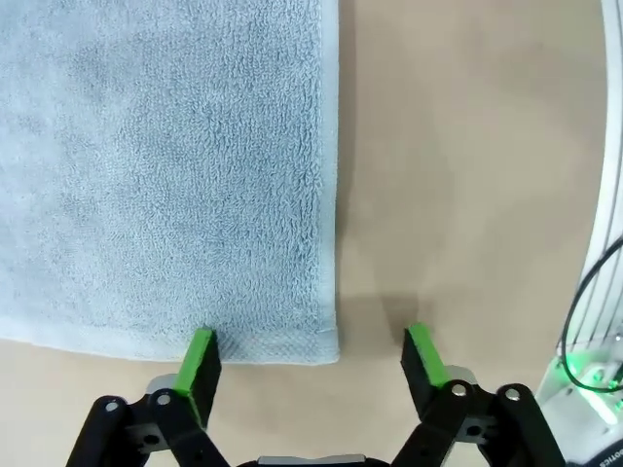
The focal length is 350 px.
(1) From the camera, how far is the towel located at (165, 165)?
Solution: about 4.9in
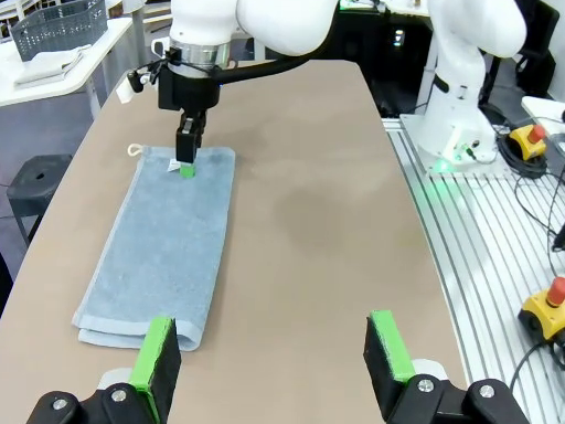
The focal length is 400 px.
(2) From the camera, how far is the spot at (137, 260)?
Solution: about 20.5in
